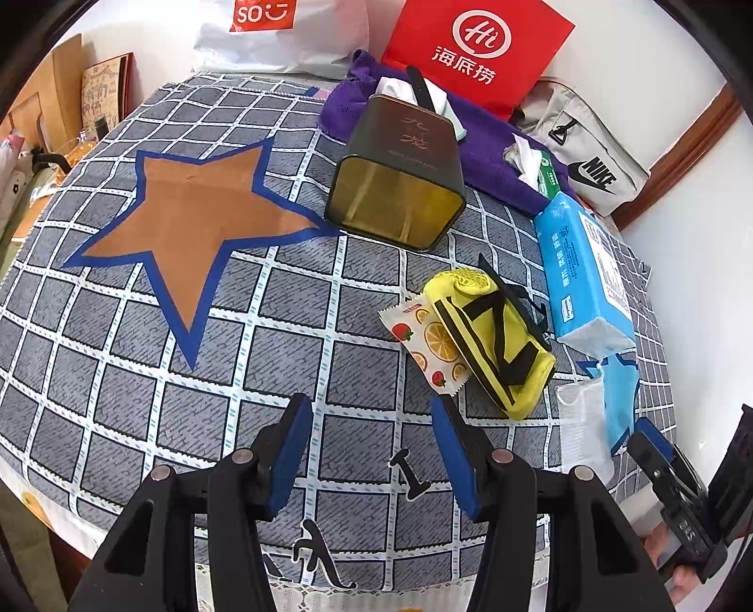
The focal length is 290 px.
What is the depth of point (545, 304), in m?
0.23
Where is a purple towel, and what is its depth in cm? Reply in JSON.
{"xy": [494, 156], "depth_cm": 32.2}
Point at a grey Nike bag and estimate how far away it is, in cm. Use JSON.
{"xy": [588, 159], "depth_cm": 34.2}
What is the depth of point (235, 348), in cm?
13.7
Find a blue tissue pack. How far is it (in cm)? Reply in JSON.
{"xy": [584, 278], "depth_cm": 19.6}
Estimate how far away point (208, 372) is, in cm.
12.9
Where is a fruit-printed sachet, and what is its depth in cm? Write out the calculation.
Location: (423, 339)
Opposite edges: (399, 303), (462, 385)
Size in the image = √((462 − 399)² + (385 − 303)²) = 103 px
Real size ≈ 6.1 cm
Distance from the camera = focal length × real size / size in the image = 290 × 6.1 / 103 = 17.2 cm
